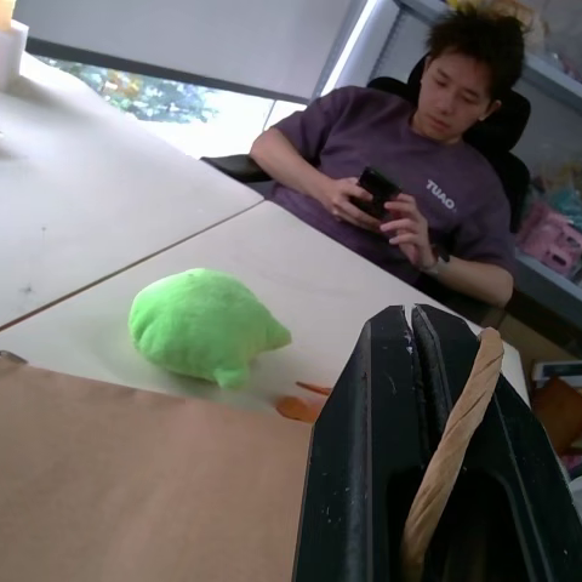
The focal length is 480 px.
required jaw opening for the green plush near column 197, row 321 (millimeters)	86
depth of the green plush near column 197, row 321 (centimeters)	29
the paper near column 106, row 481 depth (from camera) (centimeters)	22
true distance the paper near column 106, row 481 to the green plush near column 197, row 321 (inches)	4
